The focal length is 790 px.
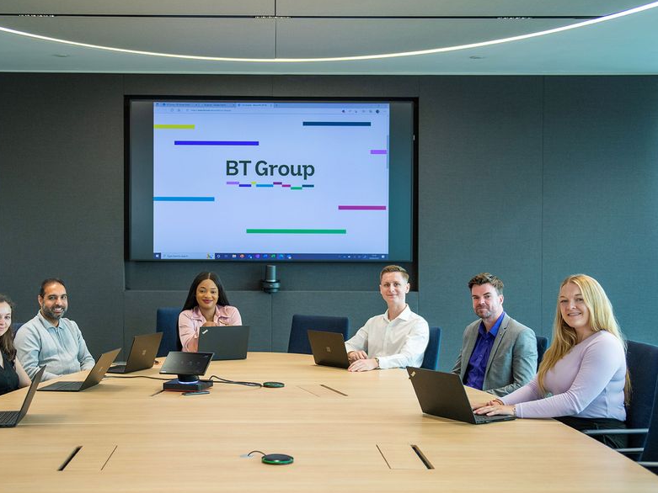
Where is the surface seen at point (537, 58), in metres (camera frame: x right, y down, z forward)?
(1.66, -1.51, 6.47)

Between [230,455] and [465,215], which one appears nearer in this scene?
[230,455]

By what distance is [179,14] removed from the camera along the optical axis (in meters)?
5.13

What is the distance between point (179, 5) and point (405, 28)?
1588 mm

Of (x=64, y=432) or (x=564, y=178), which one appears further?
(x=564, y=178)

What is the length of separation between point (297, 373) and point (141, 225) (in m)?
2.80

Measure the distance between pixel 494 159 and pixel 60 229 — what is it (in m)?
3.84

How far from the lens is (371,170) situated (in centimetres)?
703

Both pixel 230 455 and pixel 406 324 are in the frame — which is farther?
pixel 406 324

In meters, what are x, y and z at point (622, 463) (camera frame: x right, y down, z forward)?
(0.96, 0.71, 2.63)

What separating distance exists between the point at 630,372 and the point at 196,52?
4.03 metres

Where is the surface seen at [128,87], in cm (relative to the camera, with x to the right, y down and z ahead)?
(-175, -139, 683)

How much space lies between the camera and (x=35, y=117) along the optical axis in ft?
22.1

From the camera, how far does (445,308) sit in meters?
7.00

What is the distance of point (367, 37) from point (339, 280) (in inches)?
90.2

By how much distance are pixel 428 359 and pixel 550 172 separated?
2.59 meters

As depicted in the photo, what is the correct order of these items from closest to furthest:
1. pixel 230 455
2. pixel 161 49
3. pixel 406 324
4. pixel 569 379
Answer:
1. pixel 230 455
2. pixel 569 379
3. pixel 406 324
4. pixel 161 49

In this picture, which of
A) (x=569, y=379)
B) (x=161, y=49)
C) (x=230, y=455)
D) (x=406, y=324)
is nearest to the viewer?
(x=230, y=455)

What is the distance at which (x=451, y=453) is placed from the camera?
2.72 m

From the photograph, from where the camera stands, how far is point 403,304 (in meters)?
5.25

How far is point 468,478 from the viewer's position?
7.95 feet

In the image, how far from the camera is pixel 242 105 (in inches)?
274

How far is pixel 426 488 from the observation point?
7.59ft
